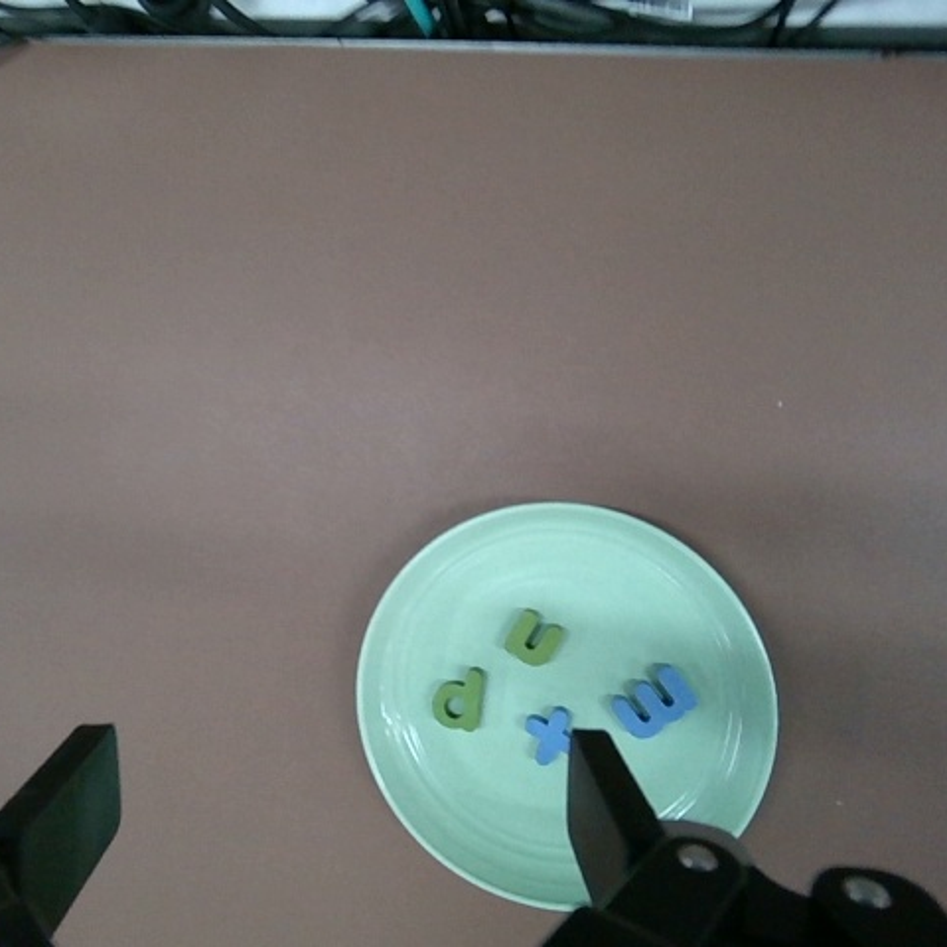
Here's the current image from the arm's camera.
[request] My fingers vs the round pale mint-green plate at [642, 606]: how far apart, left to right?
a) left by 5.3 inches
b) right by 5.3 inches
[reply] b)
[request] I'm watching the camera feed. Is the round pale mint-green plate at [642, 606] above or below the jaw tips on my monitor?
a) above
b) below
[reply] a)
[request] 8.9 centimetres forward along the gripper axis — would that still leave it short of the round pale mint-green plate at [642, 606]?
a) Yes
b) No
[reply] a)
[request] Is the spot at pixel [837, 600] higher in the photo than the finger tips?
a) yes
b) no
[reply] a)
